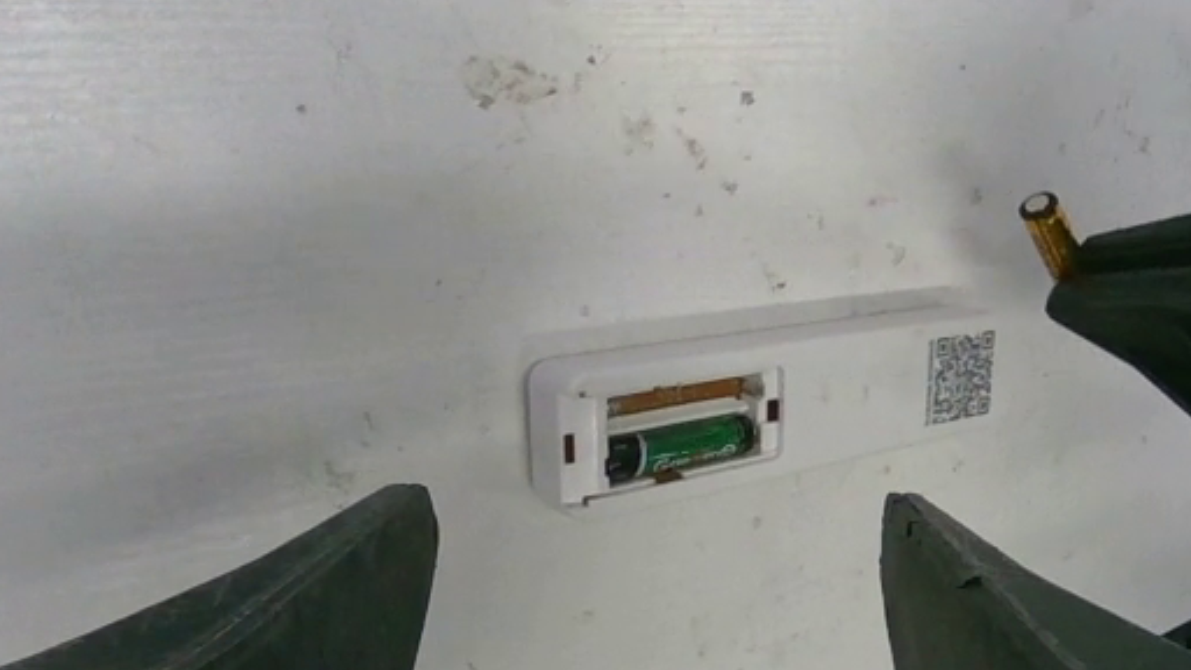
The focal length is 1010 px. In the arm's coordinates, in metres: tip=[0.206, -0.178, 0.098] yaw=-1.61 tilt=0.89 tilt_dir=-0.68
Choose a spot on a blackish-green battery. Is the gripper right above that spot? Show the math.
Blackish-green battery: at (657, 450)
Going straight down, the gripper lands at: (424, 398)
Error right in the image ≈ 0.048 m
Error up in the image ≈ -0.015 m
Image right, in the arm's axes = (cos(yaw), sin(yaw)) = (cos(-1.61), sin(-1.61)) = (-0.039, -0.999)
Image up, in the arm's axes = (-sin(yaw), cos(yaw)) = (0.999, -0.039)
Move = error right × image right + error up × image up = 0.048 × (-0.039, -0.999) + (-0.015) × (0.999, -0.039) = (-0.017, -0.047) m
Target = tip + move = (0.206, -0.178) + (-0.017, -0.047) = (0.189, -0.225) m
Length of the move = √((-0.017)² + (-0.047)²) = 0.050 m
Lined up (within 0.02 m)? 0.050 ≥ 0.02, so no
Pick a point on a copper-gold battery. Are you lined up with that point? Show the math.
Copper-gold battery: at (1047, 226)
Going straight down, the gripper lands at: (424, 398)
Error right in the image ≈ 0.155 m
Error up in the image ≈ 0.035 m
Image right, in the arm's axes = (cos(yaw), sin(yaw)) = (cos(-1.61), sin(-1.61)) = (-0.039, -0.999)
Image up, in the arm's axes = (-sin(yaw), cos(yaw)) = (0.999, -0.039)
Move = error right × image right + error up × image up = 0.155 × (-0.039, -0.999) + 0.035 × (0.999, -0.039) = (0.029, -0.156) m
Target = tip + move = (0.206, -0.178) + (0.029, -0.156) = (0.235, -0.334) m
Length of the move = √(0.029² + (-0.156)²) = 0.159 m
Lined up (within 0.02 m)? 0.159 ≥ 0.02, so no
